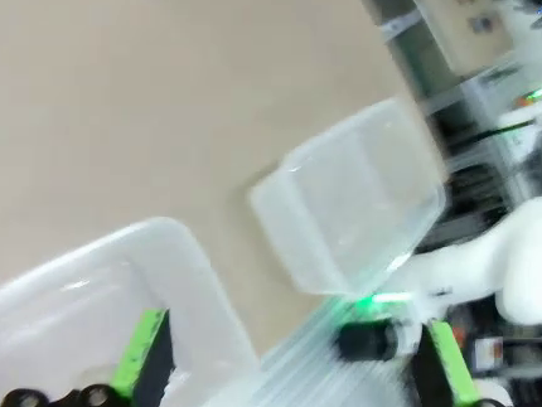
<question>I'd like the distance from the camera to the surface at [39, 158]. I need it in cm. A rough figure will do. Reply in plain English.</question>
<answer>Roughly 45 centimetres from the viewpoint.</answer>
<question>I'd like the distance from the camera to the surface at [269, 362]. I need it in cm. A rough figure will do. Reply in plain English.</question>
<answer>Roughly 75 centimetres from the viewpoint.</answer>
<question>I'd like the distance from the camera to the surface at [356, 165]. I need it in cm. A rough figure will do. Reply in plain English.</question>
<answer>Roughly 78 centimetres from the viewpoint.</answer>
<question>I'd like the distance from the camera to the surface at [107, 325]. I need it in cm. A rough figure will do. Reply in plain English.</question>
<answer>Roughly 45 centimetres from the viewpoint.</answer>
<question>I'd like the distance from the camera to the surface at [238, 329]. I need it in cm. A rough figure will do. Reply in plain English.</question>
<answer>Roughly 44 centimetres from the viewpoint.</answer>
